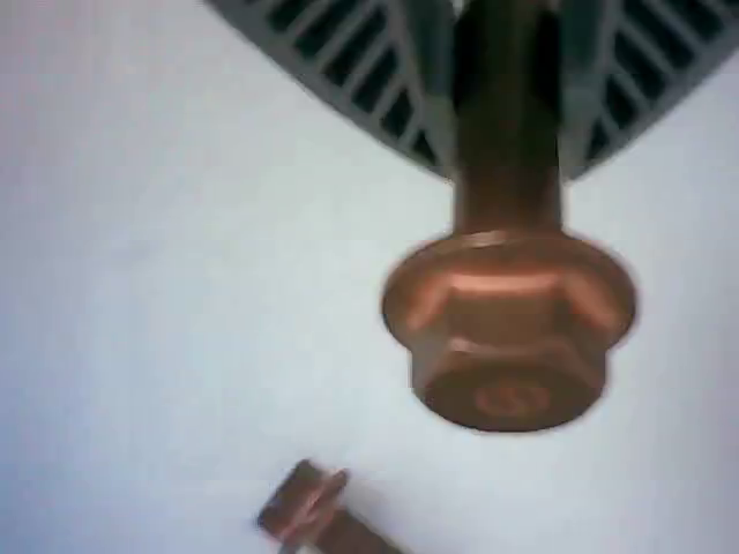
> Quick one: depth of the spot at (109, 133)?
24.8 cm.
> What is the true 3D distance from the spot at (191, 259) to the spot at (109, 133)?
7.1 cm.
> Give the depth of the spot at (140, 87) relative to the camera.
24.5 cm.
> Work out how far the spot at (636, 511) is from the camera's viewpoint.
22.8 cm.
> Please report the distance between the lens and the spot at (507, 480).
23.6 cm.
> How far back from the lens is the spot at (191, 259)?
24.8 cm.
